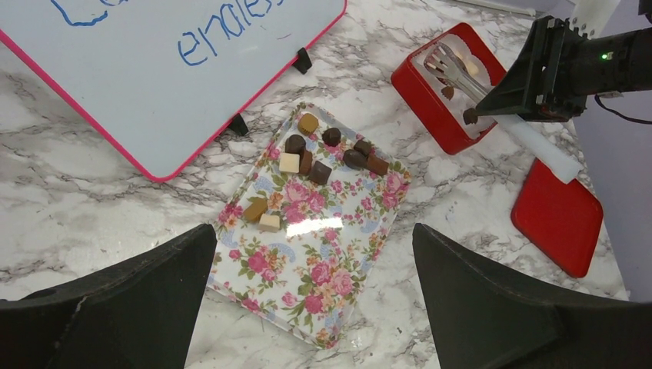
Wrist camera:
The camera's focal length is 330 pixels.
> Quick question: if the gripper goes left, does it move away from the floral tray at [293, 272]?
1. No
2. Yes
1.
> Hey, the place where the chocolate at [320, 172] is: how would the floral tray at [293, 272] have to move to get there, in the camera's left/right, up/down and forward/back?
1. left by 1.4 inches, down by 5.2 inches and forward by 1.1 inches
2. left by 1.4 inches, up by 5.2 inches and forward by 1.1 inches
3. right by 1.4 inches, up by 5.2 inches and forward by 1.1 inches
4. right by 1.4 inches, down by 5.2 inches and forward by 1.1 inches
3.
